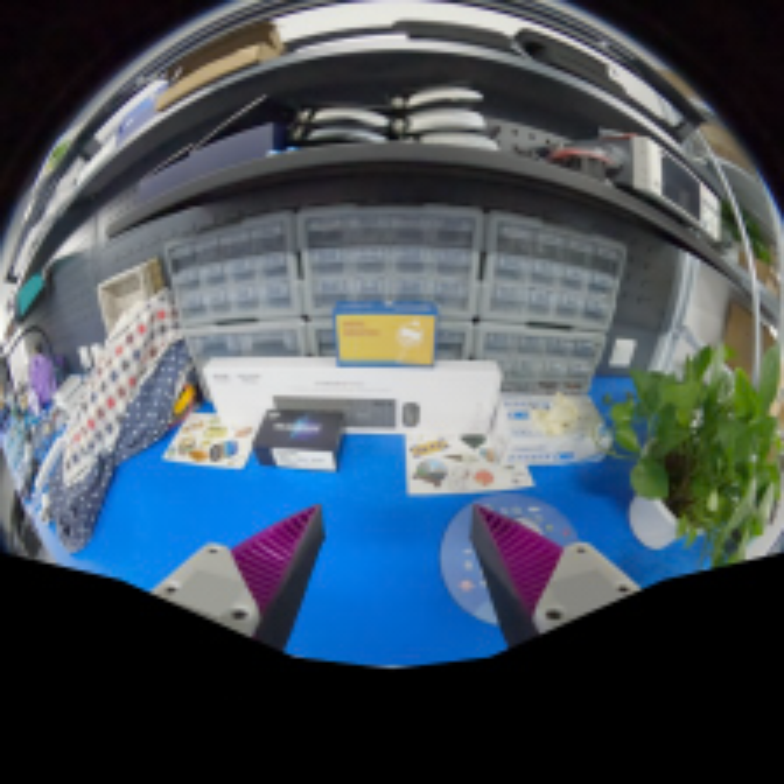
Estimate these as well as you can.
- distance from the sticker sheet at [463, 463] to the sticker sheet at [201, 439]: 50.9 centimetres
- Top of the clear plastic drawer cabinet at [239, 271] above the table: 36.3 centimetres
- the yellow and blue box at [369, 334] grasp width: 9.5 centimetres
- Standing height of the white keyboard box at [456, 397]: 13.7 centimetres
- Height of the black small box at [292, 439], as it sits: 5.3 centimetres
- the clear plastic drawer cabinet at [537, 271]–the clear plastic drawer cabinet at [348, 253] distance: 30.2 centimetres
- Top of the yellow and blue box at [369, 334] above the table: 23.2 centimetres
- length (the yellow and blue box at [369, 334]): 14.4 centimetres
